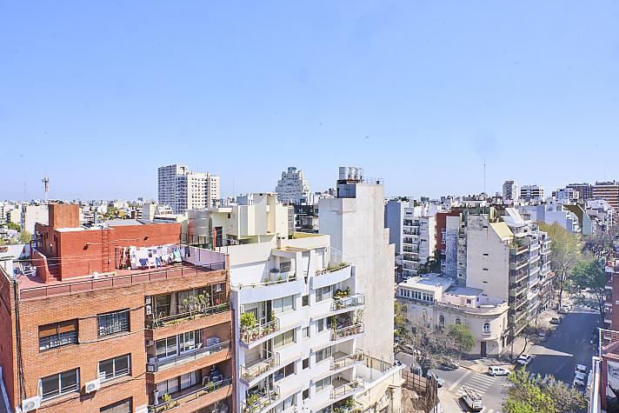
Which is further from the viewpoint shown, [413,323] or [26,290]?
[413,323]

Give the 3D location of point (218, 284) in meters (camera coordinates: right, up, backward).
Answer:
(-4.82, -4.17, -20.07)

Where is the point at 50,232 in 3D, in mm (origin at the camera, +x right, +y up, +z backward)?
(-13818, -1411, -20146)

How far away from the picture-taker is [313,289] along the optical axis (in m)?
24.3

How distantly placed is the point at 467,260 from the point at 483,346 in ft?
39.8

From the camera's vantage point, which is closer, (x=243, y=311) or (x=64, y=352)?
(x=64, y=352)

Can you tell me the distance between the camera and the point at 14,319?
13714mm

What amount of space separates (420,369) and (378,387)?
18236 millimetres

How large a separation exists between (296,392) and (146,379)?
31.8ft

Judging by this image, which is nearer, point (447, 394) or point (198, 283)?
point (198, 283)

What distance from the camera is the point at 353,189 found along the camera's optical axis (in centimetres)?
3076

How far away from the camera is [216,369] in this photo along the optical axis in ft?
65.8

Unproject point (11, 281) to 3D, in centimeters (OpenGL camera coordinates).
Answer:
(-1086, -274, -1373)

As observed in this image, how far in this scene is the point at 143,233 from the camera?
2368 cm

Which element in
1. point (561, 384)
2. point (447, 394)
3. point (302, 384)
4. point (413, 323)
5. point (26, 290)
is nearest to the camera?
point (26, 290)

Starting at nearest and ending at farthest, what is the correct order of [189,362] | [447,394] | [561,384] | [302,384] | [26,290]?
1. [26,290]
2. [189,362]
3. [302,384]
4. [561,384]
5. [447,394]

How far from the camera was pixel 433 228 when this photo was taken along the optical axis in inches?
2852

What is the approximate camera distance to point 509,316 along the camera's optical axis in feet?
173

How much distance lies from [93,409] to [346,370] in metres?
17.1

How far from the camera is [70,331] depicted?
15072 millimetres

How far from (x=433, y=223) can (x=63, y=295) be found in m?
66.4

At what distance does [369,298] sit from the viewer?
107ft

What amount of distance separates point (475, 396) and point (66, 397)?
3679cm
